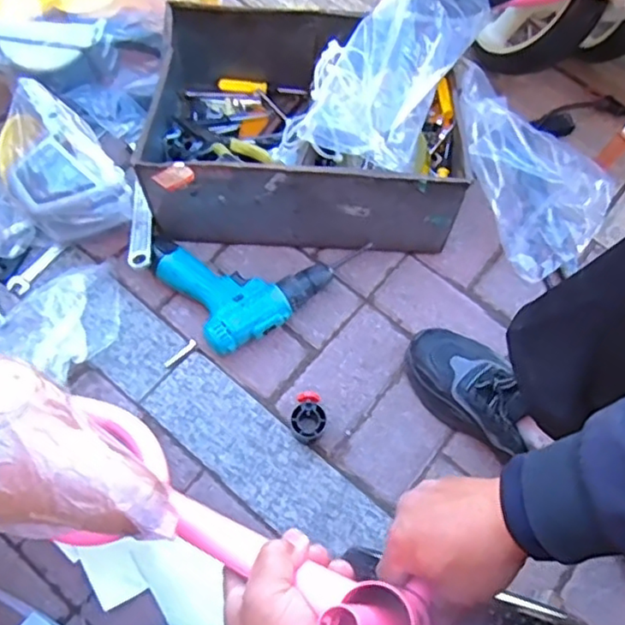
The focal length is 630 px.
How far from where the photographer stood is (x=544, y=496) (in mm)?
389

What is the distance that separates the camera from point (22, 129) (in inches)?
30.94

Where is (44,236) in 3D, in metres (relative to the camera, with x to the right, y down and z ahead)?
(-0.354, -0.100, 0.843)

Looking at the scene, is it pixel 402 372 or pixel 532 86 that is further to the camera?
pixel 532 86

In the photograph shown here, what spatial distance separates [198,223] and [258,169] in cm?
14.5

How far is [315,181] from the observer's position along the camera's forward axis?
0.746 m

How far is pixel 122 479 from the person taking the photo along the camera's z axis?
0.444 meters

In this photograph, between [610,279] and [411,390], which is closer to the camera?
[610,279]

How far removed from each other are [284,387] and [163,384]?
0.499ft

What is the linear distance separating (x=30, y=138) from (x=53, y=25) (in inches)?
7.37

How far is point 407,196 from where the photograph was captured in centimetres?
75.9

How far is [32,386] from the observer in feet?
1.553

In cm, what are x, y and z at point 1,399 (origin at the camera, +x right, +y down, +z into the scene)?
(-22.2, 6.2, 46.0)

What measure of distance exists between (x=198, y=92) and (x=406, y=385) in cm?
53.5

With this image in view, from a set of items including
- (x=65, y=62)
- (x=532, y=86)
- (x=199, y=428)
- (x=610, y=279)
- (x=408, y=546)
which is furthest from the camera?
(x=532, y=86)

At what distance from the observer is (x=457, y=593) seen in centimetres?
43.7

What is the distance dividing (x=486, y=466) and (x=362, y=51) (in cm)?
54.1

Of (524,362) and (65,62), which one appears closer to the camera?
(524,362)

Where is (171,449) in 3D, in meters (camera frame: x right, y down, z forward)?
(-0.170, 0.165, 0.774)

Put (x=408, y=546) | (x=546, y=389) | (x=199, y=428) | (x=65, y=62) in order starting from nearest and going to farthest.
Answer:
(x=408, y=546)
(x=546, y=389)
(x=199, y=428)
(x=65, y=62)

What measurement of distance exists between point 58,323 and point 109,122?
283 mm

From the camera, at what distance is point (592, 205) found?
2.962 feet

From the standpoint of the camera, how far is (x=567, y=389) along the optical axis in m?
0.600
